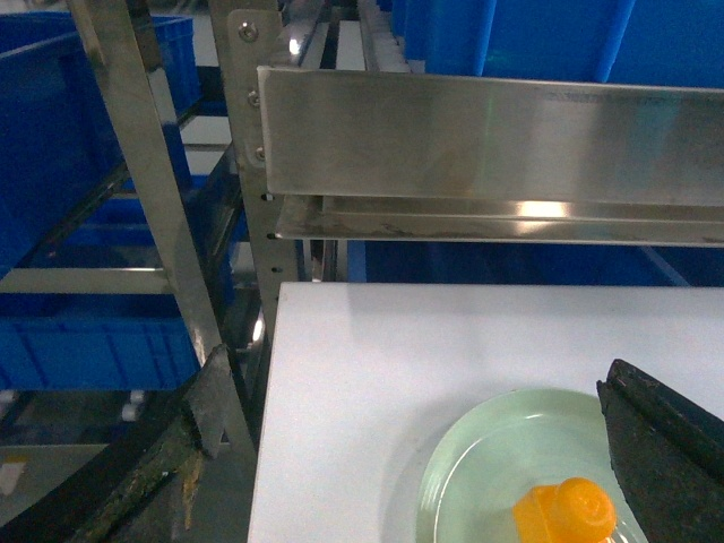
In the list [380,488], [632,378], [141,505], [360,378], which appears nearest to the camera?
[141,505]

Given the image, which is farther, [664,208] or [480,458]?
[664,208]

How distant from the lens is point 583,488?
204mm

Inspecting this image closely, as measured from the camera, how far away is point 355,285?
0.364 metres

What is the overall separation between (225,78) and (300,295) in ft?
0.584

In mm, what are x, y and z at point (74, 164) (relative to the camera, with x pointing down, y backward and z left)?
(-139, -537, 355)

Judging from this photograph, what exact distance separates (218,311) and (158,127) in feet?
0.777

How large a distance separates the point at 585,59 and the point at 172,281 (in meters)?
0.410

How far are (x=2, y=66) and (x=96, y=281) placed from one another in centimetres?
20.7

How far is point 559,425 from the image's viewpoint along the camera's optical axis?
0.947 feet

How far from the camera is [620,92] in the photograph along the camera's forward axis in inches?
9.29

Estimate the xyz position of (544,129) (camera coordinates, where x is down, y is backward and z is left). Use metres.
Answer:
(-0.083, -0.247, -0.094)

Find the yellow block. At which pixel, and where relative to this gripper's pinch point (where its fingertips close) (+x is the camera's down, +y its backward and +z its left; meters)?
(565, 516), offset (0.082, -0.100, -0.077)

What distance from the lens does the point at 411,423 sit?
28.6cm

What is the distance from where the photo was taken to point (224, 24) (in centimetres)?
32.4

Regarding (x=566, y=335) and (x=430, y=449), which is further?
(x=566, y=335)

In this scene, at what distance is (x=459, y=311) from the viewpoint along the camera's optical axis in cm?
35.5

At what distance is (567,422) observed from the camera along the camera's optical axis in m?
0.291
